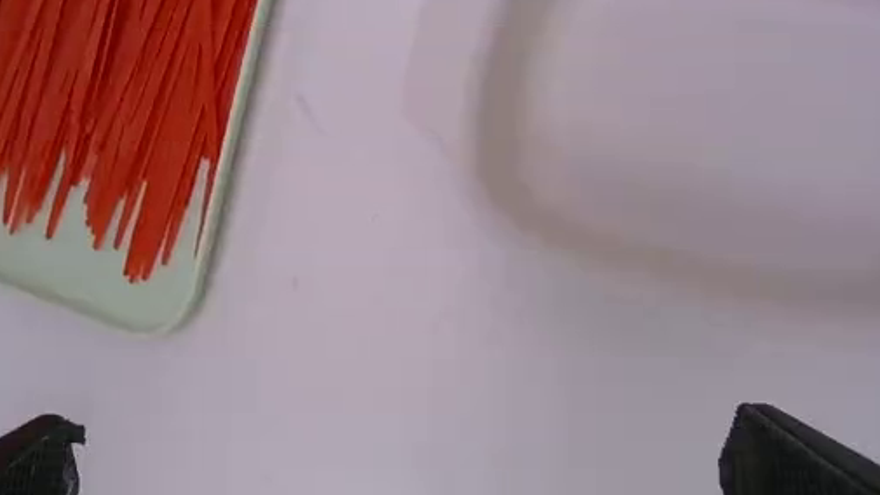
1. Which direction and how far sideways to align the fingertips with the white dish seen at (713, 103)?
A) 4.9 inches to the right
B) 4.9 inches to the left
A
2. After a 3.3 inches push forward along its pointing axis, is the end effector still shy of the white dish?
A) Yes
B) No
A
